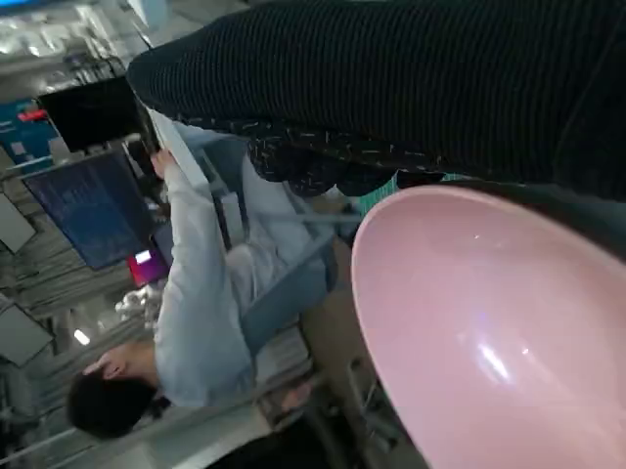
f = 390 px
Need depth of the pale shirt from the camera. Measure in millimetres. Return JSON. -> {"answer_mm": 957}
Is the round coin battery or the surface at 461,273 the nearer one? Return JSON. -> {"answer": null}
